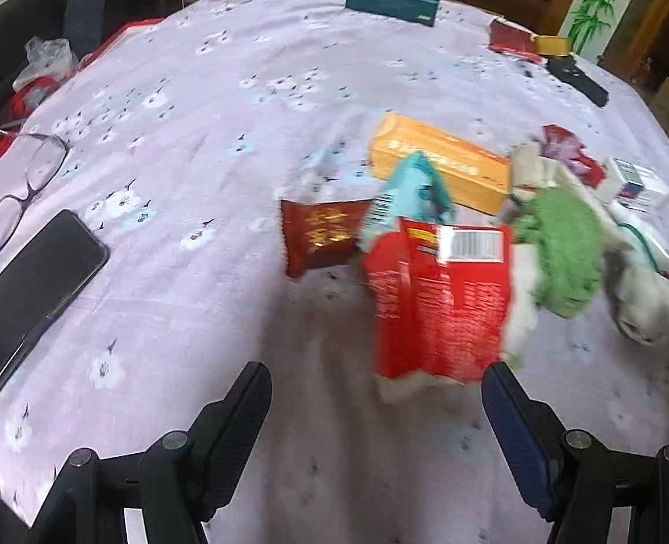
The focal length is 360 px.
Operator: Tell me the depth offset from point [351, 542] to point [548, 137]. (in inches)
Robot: 5.7 inches
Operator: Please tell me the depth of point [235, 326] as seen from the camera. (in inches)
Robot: 7.4 inches
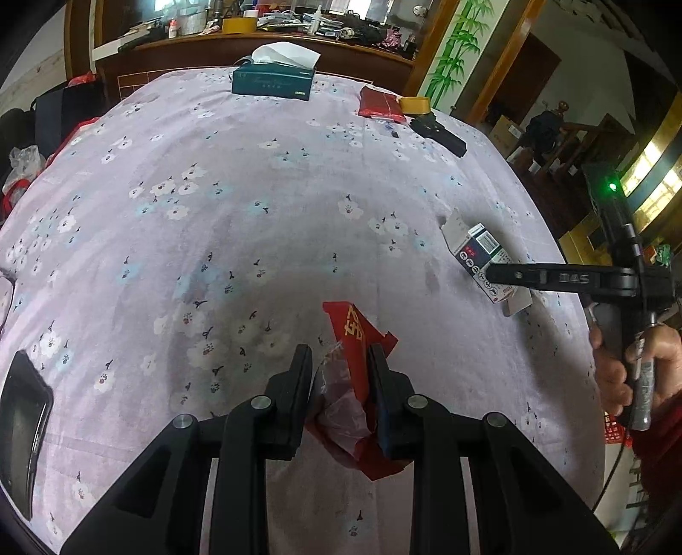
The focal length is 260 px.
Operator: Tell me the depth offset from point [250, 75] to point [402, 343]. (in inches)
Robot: -5.1 inches
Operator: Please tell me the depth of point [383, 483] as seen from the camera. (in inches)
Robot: 5.3 inches
